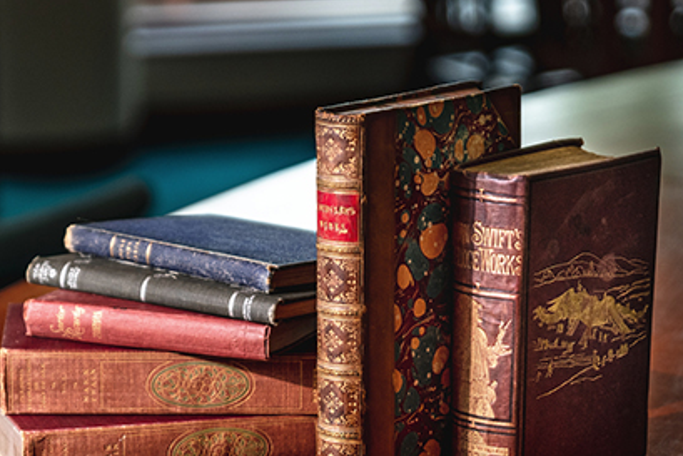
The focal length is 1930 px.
Q: Is the book spine at pixel column 339, row 313 less than 50 cm away from where the picture was taken? Yes or no?
A: No.
Q: Is the blue book at pixel column 206, row 249 less than 200 cm away from where the picture was taken? Yes or no?
A: Yes.
Q: Is the red book at pixel column 550, row 316 less than 80 cm away from where the picture was taken? Yes or no?
A: No.
Q: Is the pink book at pixel column 157, row 326 less than 50 cm away from where the picture was taken? Yes or no?
A: No.
Q: Is the standing book at pixel column 391, row 284 less than 220 cm away from where the picture was taken? Yes or no?
A: Yes.
Q: Is the spot at pixel column 258, row 341 less than 200 cm away from where the picture was taken? Yes or no?
A: Yes.
